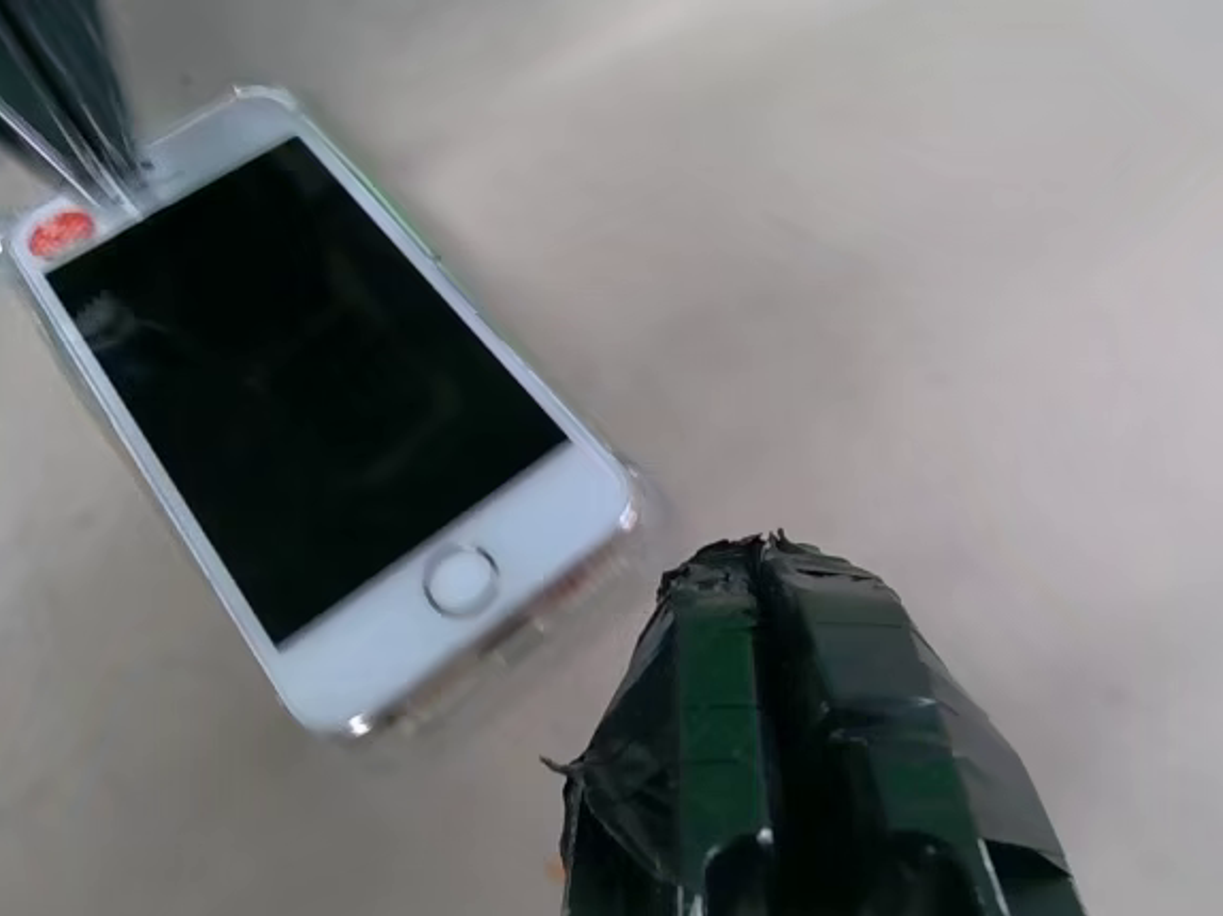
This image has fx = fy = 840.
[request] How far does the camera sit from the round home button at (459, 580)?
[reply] That's 4.7 inches.
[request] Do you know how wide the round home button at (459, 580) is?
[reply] Best guess: 0.4 inches.
